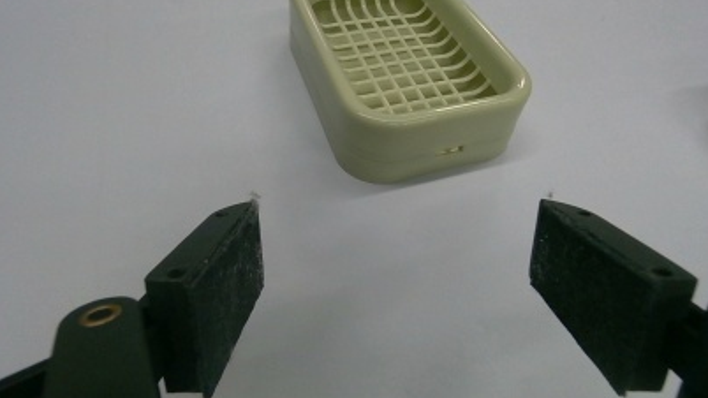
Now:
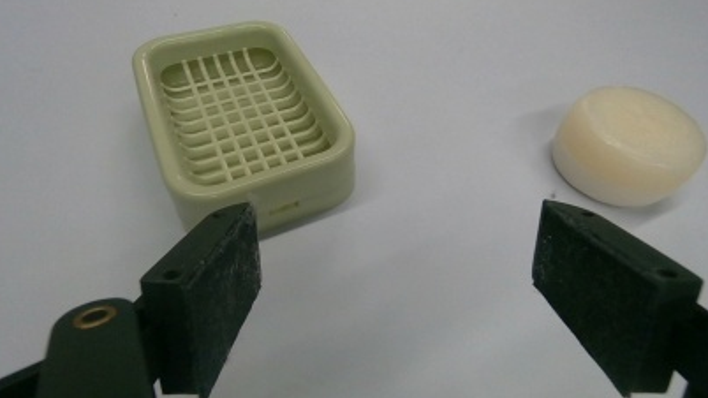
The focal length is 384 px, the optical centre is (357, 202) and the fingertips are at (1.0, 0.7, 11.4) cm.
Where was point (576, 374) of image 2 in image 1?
out of view
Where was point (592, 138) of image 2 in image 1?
out of view
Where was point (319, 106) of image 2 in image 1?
[482, 51]
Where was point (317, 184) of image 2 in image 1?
[484, 129]
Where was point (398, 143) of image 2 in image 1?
[549, 104]
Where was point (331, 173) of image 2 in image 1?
[501, 119]
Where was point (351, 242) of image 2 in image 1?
[512, 196]
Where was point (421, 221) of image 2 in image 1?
[584, 184]
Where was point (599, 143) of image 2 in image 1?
out of view
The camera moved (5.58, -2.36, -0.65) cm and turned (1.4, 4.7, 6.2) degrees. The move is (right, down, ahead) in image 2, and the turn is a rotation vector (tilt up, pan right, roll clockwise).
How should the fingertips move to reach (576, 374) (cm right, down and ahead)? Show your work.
Match in image 1: out of view, so can't triangulate
Depth by eye ≈ 15.0 cm
Right of the camera ≈ 8.7 cm
Down from the camera ≈ 6.8 cm
Offset = (right, down, depth) − fingertips = (8.7, 6.8, 15.0) − (1.0, 0.7, 11.4) = (7.7, 6.1, 3.6) cm
Would closing now pinch that exact spot? no
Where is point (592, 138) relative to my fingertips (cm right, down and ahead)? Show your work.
Match in image 1: out of view, so can't triangulate
Depth by eye ≈ 18.9 cm
Right of the camera = (x − centre x) × depth ÷ focal length = (592 − 357) × 18.9 ÷ 384 = 11.6 cm
Down from the camera = (y − centre y) × depth ÷ focal length = (138 − 202) × 18.9 ÷ 384 = -3.1 cm
Offset = (right, down, depth) − fingertips = (11.6, -3.1, 18.9) − (1.0, 0.7, 11.4) = (10.6, -3.8, 7.5) cm
Would closing now pinch that exact spot? no
